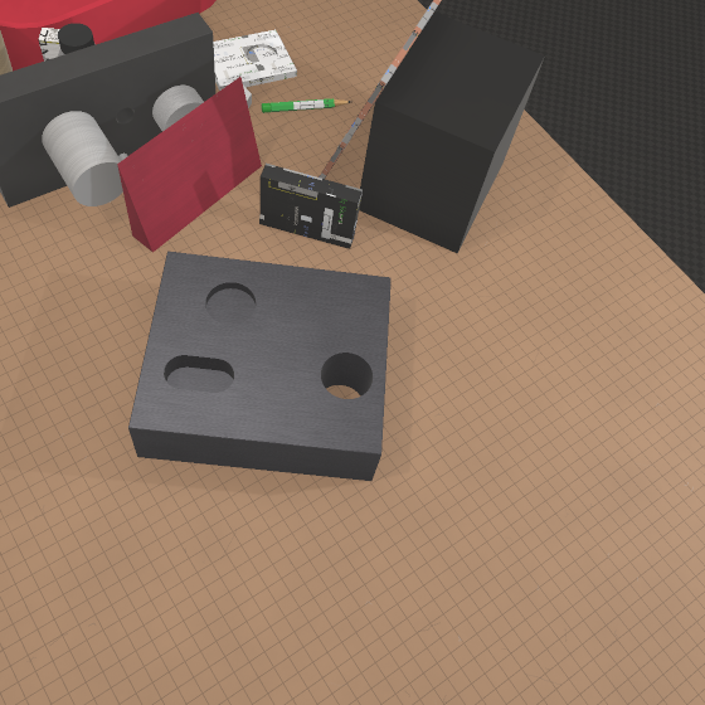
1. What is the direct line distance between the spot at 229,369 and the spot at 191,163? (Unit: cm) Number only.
20.6
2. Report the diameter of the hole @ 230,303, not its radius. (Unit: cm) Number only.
4.0
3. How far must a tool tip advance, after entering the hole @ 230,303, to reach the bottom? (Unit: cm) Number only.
0.9
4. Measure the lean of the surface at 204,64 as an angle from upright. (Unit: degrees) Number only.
0
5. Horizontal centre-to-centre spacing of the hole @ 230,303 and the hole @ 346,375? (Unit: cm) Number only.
11.0
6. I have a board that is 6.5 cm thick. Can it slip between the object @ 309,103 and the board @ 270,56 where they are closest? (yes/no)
no
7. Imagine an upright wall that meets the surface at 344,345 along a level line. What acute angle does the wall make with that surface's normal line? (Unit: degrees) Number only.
1
